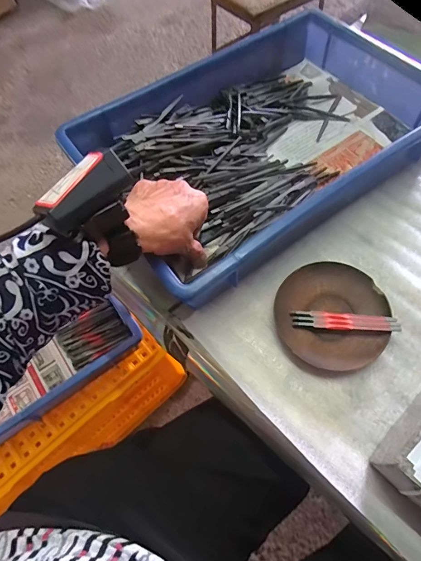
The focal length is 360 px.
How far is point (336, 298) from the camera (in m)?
0.36
